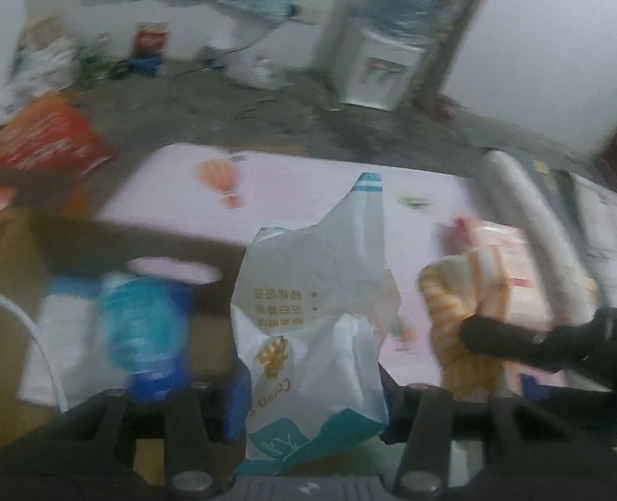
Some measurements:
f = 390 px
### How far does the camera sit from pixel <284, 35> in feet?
Looks like 5.1 feet.

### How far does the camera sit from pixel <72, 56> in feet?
Looks like 4.0 feet.

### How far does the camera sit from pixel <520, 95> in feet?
Looks like 6.1 feet.

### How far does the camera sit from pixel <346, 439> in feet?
Looks like 0.3 feet.

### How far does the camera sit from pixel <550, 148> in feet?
Looks like 7.1 feet.

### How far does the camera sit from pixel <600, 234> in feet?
Looks like 1.8 feet.

